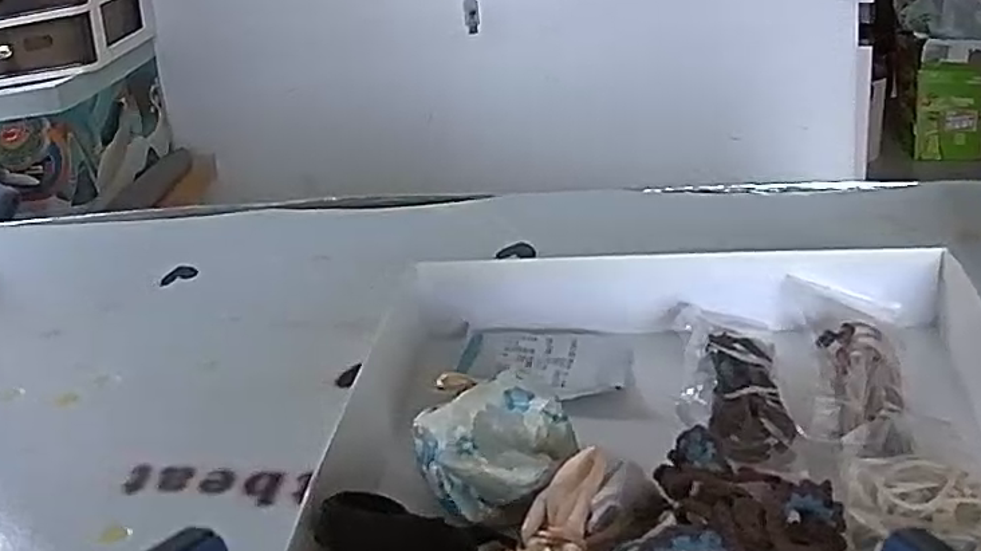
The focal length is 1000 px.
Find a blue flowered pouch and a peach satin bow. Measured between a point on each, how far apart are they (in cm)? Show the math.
Blue flowered pouch: pixel (491, 440), depth ≈ 44.2 cm
Peach satin bow: pixel (572, 532), depth ≈ 40.4 cm
Offset in the image plane ≈ 4.9 cm
Depth offset = 44.2 - 40.4 = 3.8 cm
Distance = √(offset in the image plane² + depth offset²) = √(4.9² + 3.8²) = 6.2 cm
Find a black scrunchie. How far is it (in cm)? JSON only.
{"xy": [400, 547], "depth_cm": 39.4}
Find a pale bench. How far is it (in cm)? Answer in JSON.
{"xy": [73, 378], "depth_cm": 59.4}
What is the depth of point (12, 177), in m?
1.308
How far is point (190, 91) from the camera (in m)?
1.588
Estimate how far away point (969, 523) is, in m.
0.395
